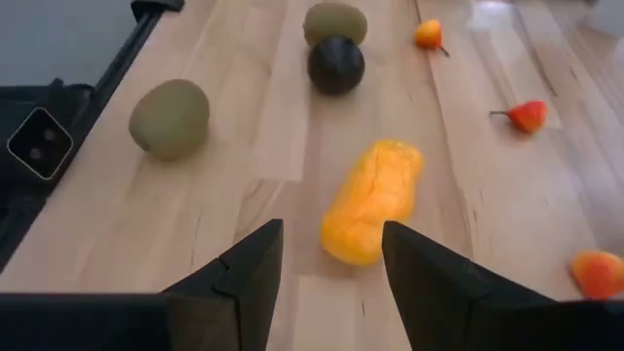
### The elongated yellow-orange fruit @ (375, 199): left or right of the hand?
right

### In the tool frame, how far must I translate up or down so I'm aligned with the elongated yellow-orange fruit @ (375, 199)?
down by 30 millimeters

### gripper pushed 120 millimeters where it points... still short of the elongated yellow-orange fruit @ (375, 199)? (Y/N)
N

